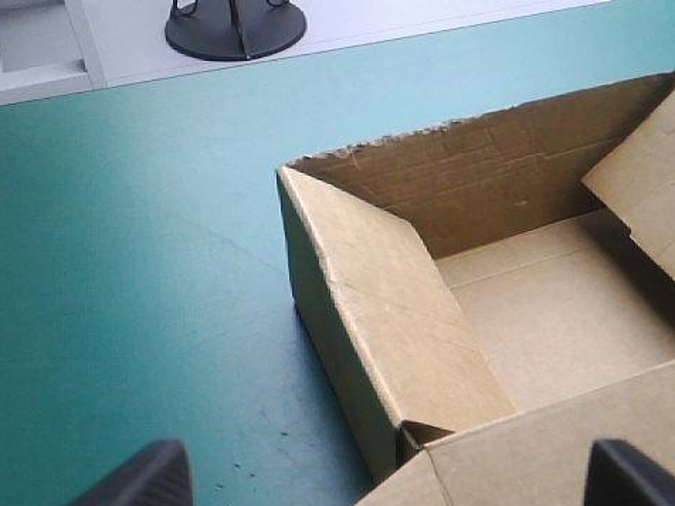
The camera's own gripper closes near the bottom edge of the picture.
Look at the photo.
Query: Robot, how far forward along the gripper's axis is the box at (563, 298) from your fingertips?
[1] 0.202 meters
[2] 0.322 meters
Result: [2]
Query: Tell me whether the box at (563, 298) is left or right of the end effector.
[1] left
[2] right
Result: [2]
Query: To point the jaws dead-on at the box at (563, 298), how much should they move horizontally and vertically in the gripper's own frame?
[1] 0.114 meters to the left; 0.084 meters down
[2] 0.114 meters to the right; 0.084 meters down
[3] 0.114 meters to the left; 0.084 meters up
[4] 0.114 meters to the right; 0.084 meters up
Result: [2]
